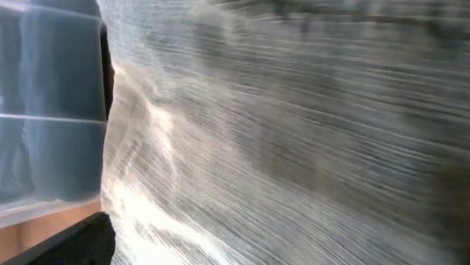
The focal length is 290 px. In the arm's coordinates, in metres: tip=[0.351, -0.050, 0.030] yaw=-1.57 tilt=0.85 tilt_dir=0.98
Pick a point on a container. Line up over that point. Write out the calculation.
Container: pixel (38, 103)
Going straight down, the gripper lands at: (252, 226)
Error right in the image ≈ -0.219 m
Error up in the image ≈ 0.050 m
Image right, in the arm's axes = (cos(yaw), sin(yaw)) = (cos(-1.57), sin(-1.57)) = (0.001, -1.000)
Image up, in the arm's axes = (-sin(yaw), cos(yaw)) = (1.000, 0.001)
Move = error right × image right + error up × image up = -0.219 × (0.001, -1.000) + 0.050 × (1.000, 0.001) = (0.050, 0.219) m
Goal = tip + move = (0.351, -0.050) + (0.050, 0.219) = (0.401, 0.169) m
Length of the move = √(0.050² + 0.219²) = 0.225 m
Lined up to begin with (within 0.02 m)? 0.225 ≥ 0.02, so no
